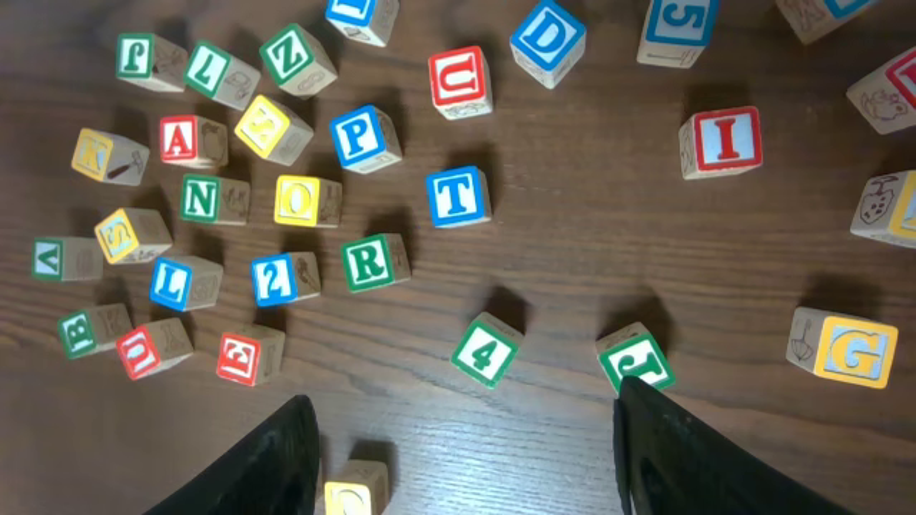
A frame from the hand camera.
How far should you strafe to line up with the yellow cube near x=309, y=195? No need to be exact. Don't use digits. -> Eighty-nine millimetres left
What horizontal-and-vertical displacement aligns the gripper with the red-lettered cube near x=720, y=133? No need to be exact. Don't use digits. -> One hundred thirty-one millimetres right, thirty-one millimetres up
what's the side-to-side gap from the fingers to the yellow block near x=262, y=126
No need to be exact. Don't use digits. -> One hundred twenty-one millimetres left
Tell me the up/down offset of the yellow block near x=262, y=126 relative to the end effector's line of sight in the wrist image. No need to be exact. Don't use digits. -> Twenty-four millimetres up
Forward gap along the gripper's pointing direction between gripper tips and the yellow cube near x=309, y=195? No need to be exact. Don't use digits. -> Two hundred millimetres
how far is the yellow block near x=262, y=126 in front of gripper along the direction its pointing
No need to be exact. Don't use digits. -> Two hundred twenty-four millimetres
